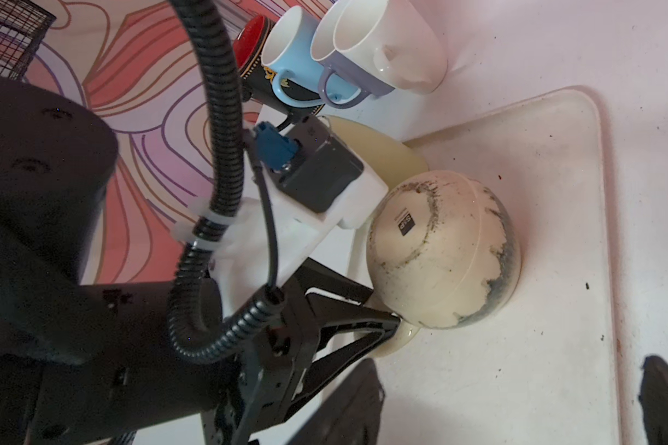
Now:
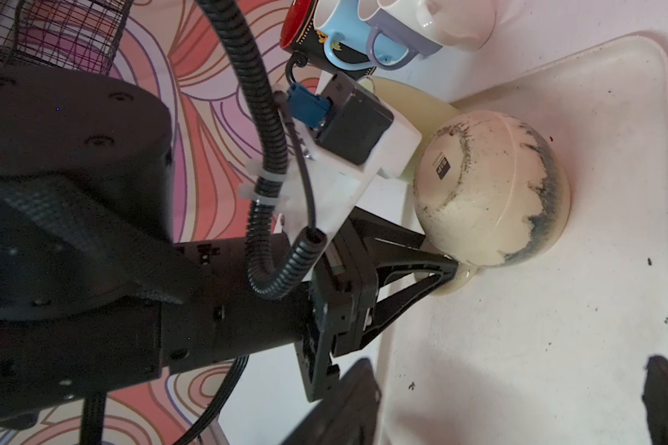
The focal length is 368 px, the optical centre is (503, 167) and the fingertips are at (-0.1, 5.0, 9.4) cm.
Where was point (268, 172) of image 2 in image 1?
[214, 213]
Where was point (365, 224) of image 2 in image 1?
[306, 272]
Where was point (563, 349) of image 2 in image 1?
[512, 374]
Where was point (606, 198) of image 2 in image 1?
[550, 230]
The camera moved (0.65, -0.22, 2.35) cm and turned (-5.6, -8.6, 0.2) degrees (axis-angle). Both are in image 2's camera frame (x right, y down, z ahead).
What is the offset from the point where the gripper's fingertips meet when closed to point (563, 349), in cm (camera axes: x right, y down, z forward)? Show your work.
In image 1: (512, 374)
Lens distortion: small, but non-square pixels can throw off triangulation
Depth ≈ 24.0 cm
Right of the camera ≈ 3.9 cm
Down from the camera ≈ 11.2 cm
From the fingertips = (right, down, depth) − fingertips = (3.9, 11.2, 24.0) − (-0.1, 5.0, 9.4) = (4.0, 6.2, 14.6) cm
Is that point where the fingertips would close? no
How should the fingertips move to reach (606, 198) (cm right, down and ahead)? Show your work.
In image 1: (550, 230)
Lens distortion: small
Corrected for the turn = (550, 230) rotated by (5.6, 8.6, -0.2) degrees = (607, 195)
Disparity in y = 195 − 198 = -3 px, too small to triangulate
Depth ≈ 24.9 cm
Right of the camera = (x − centre x) × depth ÷ focal length = (606 − 503) × 24.9 ÷ 368 = 7.0 cm
Down from the camera = (y − centre y) × depth ÷ focal length = (198 − 167) × 24.9 ÷ 368 = 2.1 cm
From the fingertips = (right, down, depth) − fingertips = (7.0, 2.1, 24.9) − (-0.1, 5.0, 9.4) = (7.1, -2.9, 15.5) cm
Is that point where the fingertips would close? no
